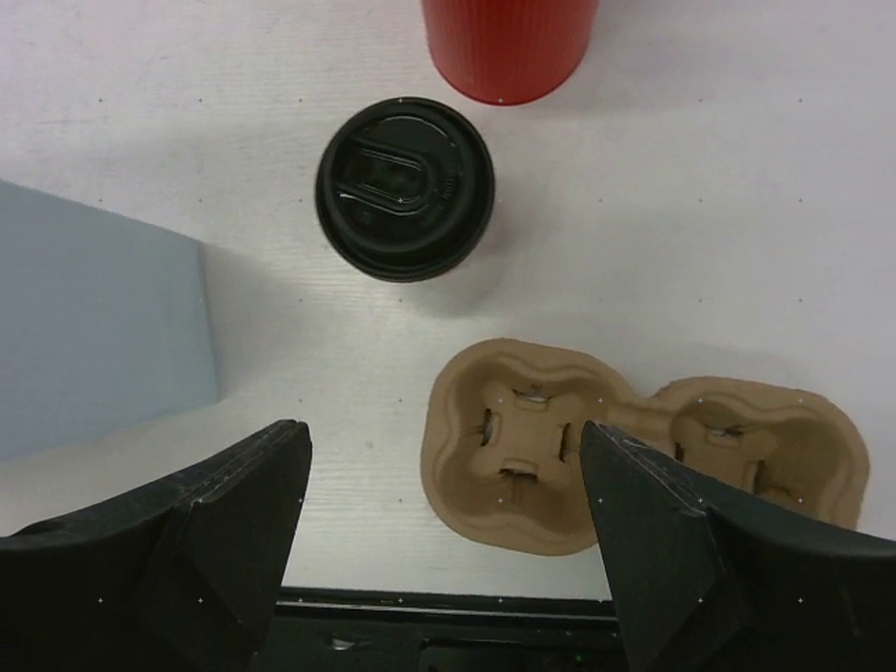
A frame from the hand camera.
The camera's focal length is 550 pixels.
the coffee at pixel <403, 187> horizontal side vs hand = left
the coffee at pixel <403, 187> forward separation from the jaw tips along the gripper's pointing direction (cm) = 13
